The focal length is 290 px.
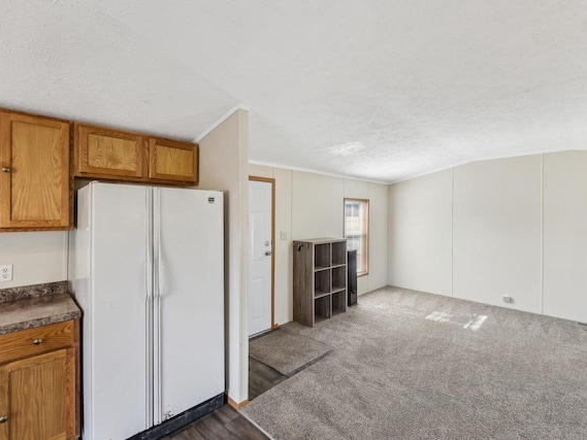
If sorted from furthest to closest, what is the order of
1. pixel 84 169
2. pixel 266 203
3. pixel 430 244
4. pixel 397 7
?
pixel 430 244 > pixel 266 203 > pixel 84 169 > pixel 397 7

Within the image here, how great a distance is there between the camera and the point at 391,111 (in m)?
2.58

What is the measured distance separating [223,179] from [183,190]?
1.32ft

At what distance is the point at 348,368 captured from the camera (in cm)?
281

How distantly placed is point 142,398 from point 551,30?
3.28 m

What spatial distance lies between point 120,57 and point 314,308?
11.1 feet

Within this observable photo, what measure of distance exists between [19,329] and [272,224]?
8.42 feet

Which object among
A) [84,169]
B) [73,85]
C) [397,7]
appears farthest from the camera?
[84,169]

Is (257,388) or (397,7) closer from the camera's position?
(397,7)

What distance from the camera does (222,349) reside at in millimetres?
2292

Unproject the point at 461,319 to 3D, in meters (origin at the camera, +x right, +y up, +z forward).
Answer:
(2.44, -1.45, 4.08)

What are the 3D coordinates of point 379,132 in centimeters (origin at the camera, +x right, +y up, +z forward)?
(94, 96, 310)

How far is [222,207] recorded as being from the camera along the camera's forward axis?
2.28 meters

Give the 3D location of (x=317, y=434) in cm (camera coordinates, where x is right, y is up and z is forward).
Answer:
(17, -148, 197)

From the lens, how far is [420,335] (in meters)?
3.58

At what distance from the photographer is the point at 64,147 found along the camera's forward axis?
2.10 m

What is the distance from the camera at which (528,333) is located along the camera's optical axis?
3599 millimetres

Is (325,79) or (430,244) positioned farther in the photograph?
(430,244)

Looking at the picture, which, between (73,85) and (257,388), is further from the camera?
(257,388)

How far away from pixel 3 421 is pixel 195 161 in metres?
2.12

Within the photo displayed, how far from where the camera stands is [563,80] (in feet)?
6.61

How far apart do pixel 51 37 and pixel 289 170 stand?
2.86 meters

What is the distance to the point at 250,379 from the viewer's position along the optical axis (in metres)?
2.65
